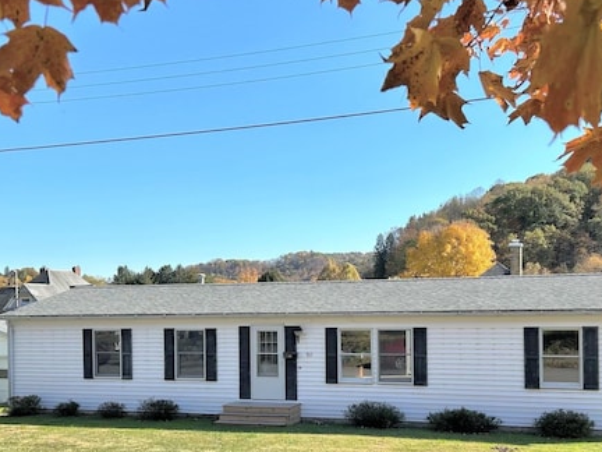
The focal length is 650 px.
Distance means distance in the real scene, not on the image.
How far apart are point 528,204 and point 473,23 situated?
240 feet

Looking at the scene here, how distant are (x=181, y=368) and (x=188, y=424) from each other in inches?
76.8

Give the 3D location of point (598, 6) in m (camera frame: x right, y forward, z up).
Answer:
(0.50, 1.09, 0.37)

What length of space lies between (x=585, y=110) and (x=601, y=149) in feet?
2.92

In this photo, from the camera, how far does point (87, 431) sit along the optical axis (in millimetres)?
15901

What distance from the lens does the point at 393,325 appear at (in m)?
16.7

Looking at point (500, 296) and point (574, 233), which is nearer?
point (500, 296)

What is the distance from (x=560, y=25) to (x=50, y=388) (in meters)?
20.7

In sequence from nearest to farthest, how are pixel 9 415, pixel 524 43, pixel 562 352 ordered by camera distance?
pixel 524 43
pixel 562 352
pixel 9 415

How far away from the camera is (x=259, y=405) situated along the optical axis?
1703 centimetres

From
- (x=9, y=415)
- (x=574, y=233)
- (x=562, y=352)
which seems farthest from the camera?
(x=574, y=233)

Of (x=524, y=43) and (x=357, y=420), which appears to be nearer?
(x=524, y=43)

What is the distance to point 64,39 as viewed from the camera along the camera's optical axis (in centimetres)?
129

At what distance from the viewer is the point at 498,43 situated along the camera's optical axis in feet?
9.15

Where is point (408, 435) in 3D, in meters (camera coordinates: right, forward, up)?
(2.42, 14.58, -4.69)

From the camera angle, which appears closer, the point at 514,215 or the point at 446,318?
the point at 446,318

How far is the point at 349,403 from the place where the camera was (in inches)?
656

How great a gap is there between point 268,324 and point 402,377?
12.5 ft

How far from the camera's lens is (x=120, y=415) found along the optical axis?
724 inches

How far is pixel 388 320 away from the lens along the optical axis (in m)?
16.7

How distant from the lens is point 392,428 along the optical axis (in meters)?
15.7

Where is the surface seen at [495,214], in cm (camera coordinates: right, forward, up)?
(2203, 7361, 134)

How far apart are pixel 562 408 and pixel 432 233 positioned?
1925 inches
